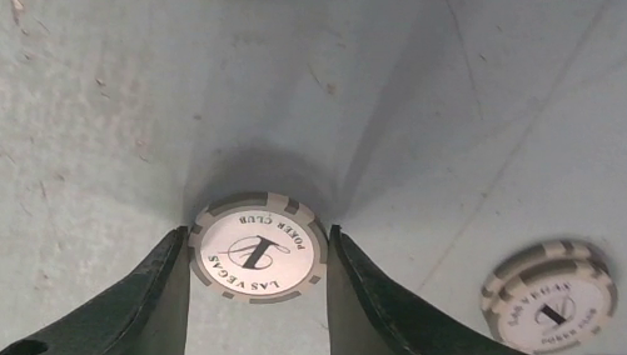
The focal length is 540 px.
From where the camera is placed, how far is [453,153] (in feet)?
0.488

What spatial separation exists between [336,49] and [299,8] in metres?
0.013

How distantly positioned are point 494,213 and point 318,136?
59 mm

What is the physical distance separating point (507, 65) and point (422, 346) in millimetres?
85

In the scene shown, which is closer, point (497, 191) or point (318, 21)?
point (318, 21)

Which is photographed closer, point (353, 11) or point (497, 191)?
point (353, 11)

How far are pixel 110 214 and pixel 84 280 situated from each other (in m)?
0.028

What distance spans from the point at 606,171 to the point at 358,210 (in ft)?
0.228

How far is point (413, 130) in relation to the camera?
14.4cm

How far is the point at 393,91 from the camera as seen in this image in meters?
0.137

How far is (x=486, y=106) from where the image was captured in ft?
0.466

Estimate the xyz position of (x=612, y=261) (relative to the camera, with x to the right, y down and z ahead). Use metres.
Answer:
(0.093, 0.027, 0.177)

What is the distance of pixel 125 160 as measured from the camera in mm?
139

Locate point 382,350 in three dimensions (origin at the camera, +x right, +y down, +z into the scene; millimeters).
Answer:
(10, 25, 78)

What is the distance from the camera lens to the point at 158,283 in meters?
0.101

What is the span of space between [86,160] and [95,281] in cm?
4.4

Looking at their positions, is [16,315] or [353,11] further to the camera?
[16,315]

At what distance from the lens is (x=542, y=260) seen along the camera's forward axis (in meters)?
0.170

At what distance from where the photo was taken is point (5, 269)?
0.155 m

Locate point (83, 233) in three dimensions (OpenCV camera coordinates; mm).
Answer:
(-67, 16, 150)

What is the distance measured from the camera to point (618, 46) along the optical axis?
0.137m
